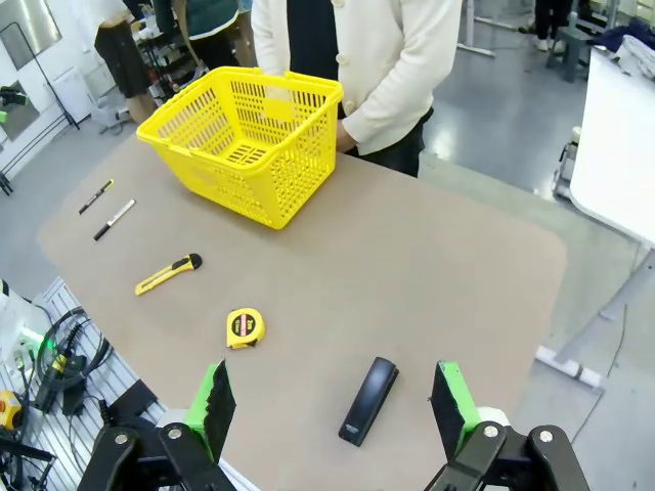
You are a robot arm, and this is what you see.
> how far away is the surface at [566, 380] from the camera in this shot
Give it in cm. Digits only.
121.2
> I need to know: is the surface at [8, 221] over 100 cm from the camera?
Yes.
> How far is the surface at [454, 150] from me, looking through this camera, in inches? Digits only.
81.8
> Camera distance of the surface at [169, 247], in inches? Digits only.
27.5
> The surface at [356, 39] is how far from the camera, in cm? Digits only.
62.9
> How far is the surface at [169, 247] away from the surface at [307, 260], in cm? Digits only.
29.3
